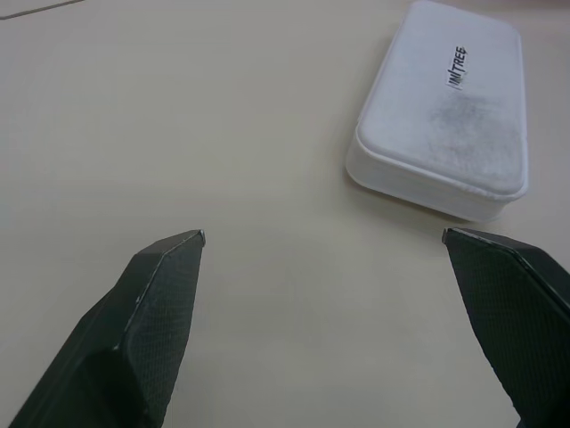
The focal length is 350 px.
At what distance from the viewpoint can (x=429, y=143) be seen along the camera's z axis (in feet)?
0.525

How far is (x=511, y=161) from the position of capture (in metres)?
0.159

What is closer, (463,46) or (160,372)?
(160,372)

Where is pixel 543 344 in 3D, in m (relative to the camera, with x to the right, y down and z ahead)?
(0.046, 0.023, 0.062)

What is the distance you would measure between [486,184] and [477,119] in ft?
0.124

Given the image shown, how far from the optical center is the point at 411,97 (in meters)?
0.176

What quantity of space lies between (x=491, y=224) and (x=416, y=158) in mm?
58

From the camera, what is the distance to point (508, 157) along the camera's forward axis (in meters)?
0.160

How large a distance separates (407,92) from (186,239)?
0.143 metres

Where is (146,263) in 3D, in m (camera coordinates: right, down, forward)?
(-0.027, 0.010, 0.069)

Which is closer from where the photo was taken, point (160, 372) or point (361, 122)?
point (160, 372)

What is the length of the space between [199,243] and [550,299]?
7.9 cm

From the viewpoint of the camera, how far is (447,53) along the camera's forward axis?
0.649ft

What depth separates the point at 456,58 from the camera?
196 millimetres

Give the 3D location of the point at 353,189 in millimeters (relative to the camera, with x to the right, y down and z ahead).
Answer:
(35, -13, 181)

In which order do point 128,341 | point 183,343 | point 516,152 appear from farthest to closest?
point 516,152
point 183,343
point 128,341

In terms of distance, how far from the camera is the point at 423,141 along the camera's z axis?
6.34 inches

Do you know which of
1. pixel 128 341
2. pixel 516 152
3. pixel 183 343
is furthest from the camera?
pixel 516 152

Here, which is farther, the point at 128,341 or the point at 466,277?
the point at 466,277

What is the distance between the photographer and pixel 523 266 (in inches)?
2.67

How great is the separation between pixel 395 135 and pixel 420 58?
0.203 ft

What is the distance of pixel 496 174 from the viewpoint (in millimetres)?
155

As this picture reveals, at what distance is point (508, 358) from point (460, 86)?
15.5 cm
